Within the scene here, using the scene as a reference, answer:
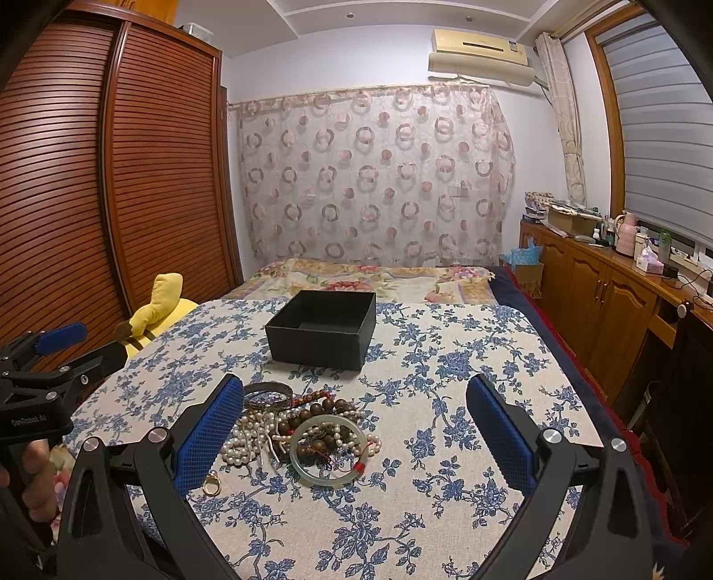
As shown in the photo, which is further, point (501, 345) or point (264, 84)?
point (264, 84)

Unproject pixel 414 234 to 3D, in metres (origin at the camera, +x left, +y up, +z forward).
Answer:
(-0.484, 0.543, 2.165)

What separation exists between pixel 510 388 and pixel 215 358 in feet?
1.360

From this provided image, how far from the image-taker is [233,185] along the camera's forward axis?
2.107m

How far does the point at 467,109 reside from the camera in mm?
1661

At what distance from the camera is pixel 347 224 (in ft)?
7.226

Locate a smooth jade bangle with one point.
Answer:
[329, 451]

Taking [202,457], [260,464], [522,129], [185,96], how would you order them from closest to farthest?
[202,457] → [260,464] → [185,96] → [522,129]

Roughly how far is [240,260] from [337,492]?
8.104 ft

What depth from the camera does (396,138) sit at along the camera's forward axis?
6.145ft

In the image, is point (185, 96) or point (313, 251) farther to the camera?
point (313, 251)

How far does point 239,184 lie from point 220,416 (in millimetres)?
2536

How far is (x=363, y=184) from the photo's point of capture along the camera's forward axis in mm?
2057

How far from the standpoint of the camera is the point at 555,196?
5.838ft

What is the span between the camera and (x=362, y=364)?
1.123 feet

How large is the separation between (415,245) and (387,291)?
1.048 metres

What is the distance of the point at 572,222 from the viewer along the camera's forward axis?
1241mm

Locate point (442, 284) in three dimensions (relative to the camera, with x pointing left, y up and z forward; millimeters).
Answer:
(-435, 81, 1321)
